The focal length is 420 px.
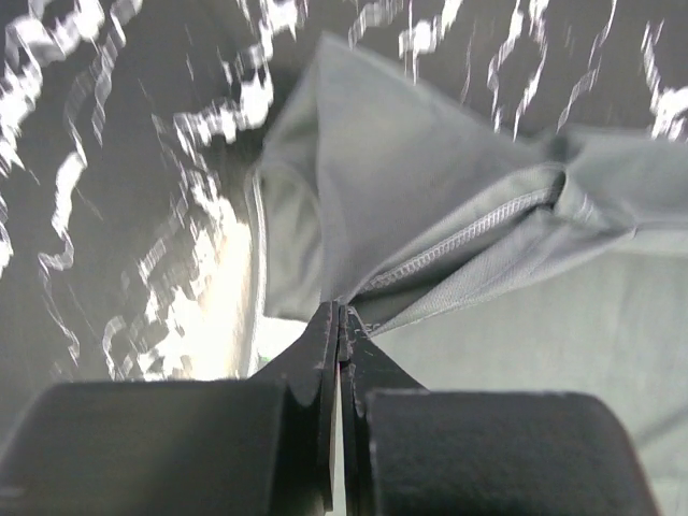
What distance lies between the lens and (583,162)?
25.5 centimetres

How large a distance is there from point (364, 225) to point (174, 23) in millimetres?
163

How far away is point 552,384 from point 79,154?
34.0 cm

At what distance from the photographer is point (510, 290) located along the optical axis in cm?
27.3

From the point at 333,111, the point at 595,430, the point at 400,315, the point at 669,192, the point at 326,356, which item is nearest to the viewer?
the point at 595,430

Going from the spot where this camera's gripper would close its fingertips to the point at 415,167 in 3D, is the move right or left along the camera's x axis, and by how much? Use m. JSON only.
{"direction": "right", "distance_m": 0.040}

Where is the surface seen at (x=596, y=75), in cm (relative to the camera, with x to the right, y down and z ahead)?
(15.3, -11.4, 25.3)

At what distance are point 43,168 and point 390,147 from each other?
0.686 ft

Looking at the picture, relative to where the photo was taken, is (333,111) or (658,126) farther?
(658,126)

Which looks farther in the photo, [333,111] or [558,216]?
[558,216]

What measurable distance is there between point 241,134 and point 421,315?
152mm

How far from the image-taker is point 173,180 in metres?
0.255

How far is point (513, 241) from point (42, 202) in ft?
0.944

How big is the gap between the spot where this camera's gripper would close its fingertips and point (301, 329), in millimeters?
126

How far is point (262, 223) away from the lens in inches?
10.18

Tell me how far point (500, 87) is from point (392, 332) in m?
0.164

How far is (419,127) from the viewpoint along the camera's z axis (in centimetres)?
23.0

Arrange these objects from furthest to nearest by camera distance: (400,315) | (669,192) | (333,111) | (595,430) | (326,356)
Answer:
1. (669,192)
2. (400,315)
3. (333,111)
4. (326,356)
5. (595,430)

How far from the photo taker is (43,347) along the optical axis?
268 mm

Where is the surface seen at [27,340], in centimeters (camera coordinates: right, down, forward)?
(-20.5, 5.0, 26.7)

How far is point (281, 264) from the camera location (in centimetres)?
26.3

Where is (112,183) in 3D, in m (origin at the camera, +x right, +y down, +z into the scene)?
(-0.142, -0.048, 0.254)

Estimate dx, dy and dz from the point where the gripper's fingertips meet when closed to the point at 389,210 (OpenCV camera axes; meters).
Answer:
(0.026, -0.047, 0.078)

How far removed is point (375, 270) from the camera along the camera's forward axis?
22.0 cm

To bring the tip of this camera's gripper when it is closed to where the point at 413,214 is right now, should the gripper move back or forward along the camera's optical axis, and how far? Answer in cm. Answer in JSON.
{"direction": "forward", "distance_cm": 8.2}

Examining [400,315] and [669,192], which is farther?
[669,192]

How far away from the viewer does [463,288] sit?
0.247 metres
